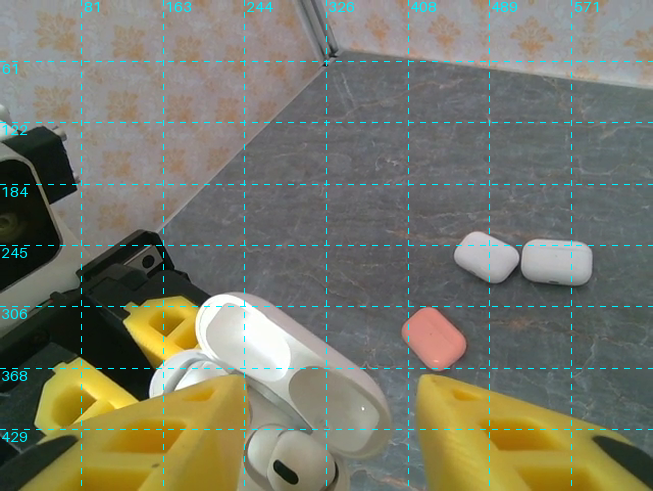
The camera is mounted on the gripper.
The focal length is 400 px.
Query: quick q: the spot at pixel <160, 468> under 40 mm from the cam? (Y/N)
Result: N.
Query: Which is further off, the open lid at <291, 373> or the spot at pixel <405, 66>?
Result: spot at pixel <405, 66>
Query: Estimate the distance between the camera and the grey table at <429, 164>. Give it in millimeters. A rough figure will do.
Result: 532
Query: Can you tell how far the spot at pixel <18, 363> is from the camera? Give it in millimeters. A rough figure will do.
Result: 127
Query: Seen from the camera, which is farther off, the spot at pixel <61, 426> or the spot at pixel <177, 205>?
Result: spot at pixel <177, 205>
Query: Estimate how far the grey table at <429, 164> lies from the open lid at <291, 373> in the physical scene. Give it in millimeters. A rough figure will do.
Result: 472
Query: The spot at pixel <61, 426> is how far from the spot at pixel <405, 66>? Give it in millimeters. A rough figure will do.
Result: 705
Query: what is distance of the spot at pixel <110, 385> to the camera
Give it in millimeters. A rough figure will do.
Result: 117
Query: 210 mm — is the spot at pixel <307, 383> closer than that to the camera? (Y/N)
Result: Y.
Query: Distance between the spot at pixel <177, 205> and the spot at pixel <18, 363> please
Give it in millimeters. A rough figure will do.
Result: 684
